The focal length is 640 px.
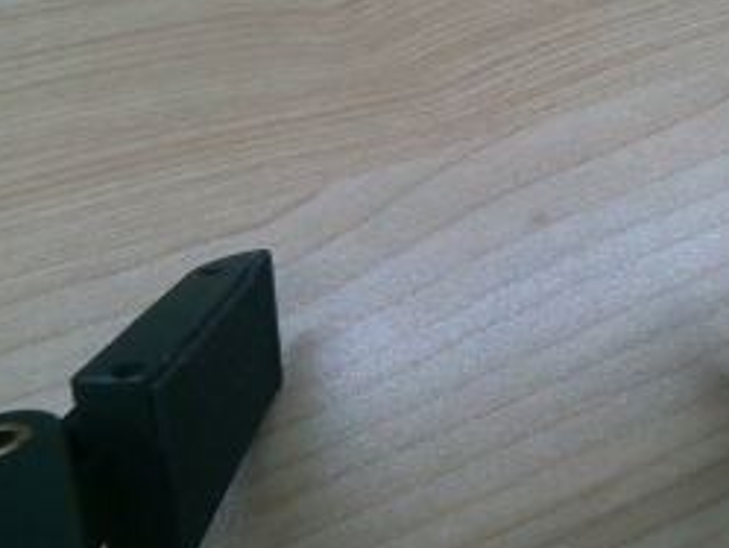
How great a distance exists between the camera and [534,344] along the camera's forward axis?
0.108 meters

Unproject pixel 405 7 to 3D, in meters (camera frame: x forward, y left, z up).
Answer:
(0.145, -0.010, 0.062)

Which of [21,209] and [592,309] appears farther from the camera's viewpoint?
[21,209]

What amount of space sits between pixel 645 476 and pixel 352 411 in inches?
1.90

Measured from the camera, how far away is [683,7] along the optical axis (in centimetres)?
13.7

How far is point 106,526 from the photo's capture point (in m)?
0.068

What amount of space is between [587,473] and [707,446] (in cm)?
2.0

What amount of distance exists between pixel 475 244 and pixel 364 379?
32 mm

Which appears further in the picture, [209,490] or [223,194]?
[223,194]

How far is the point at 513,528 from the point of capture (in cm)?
9.6

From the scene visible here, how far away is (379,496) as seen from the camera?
0.101 m

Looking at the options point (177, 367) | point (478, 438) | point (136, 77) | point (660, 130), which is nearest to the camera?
point (177, 367)

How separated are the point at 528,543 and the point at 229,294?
5.8 centimetres

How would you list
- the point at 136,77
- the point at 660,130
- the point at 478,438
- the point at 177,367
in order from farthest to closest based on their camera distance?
the point at 136,77
the point at 660,130
the point at 478,438
the point at 177,367

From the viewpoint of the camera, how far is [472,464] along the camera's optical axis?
0.331ft

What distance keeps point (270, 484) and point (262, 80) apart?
3.29 inches

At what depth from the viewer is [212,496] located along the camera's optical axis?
0.075 metres

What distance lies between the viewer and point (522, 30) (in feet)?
0.454

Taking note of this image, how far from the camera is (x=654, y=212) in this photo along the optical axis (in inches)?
4.55

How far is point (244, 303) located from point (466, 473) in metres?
0.045

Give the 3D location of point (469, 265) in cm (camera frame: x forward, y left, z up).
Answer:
(11.5, -2.0, 0.2)

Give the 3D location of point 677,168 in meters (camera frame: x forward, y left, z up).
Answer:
(0.119, -0.063, 0.021)

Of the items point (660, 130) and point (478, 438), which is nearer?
point (478, 438)
